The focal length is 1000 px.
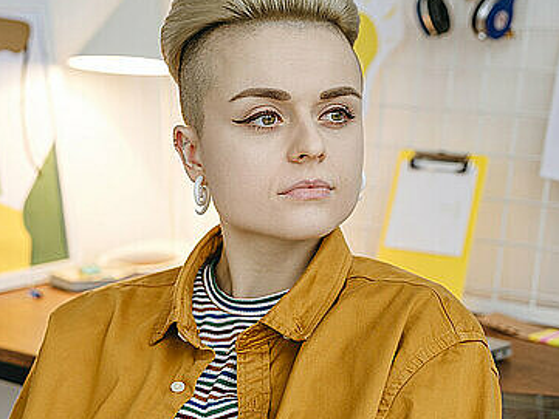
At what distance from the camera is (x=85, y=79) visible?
208 cm

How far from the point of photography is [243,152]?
1.09m

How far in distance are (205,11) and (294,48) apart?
11 centimetres

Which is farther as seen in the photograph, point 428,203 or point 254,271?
point 428,203

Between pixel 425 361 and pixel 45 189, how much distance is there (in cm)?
117

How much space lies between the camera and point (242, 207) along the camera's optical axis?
43.4 inches

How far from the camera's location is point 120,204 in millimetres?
2202

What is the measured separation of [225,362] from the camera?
1131 millimetres

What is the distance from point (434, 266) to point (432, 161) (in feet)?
0.65

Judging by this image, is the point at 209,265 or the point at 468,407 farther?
the point at 209,265

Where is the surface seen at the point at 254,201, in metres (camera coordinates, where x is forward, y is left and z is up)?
(1.09, 0.03, 0.01)

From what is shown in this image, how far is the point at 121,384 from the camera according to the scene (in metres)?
1.17

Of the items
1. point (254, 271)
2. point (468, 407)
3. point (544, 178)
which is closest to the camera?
point (468, 407)

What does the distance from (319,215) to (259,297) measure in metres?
0.15

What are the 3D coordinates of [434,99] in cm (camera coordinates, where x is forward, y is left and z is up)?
(187, -29, 21)

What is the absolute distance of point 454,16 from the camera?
1831mm

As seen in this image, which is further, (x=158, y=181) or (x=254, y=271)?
(x=158, y=181)

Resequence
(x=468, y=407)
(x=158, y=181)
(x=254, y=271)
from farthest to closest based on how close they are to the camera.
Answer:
(x=158, y=181), (x=254, y=271), (x=468, y=407)

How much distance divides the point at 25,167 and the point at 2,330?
38 centimetres

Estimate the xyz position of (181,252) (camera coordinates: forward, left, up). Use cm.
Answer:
(216, 21, -9)

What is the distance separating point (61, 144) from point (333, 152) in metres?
1.07

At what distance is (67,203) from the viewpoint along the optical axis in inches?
80.2

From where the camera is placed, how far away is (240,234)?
1.18 m
